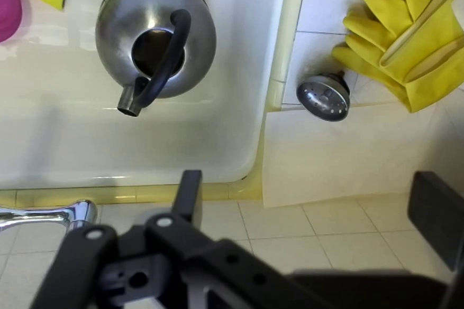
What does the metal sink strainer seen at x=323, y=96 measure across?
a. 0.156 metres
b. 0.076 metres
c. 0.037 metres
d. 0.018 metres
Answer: b
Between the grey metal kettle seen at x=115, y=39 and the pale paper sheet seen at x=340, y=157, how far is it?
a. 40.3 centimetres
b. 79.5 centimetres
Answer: a
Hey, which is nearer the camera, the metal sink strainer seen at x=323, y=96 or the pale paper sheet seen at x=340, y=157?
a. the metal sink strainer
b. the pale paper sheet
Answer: a
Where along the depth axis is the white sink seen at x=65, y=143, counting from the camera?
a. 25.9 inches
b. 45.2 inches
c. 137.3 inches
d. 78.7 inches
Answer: a
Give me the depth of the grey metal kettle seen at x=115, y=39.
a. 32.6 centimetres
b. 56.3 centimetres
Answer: b
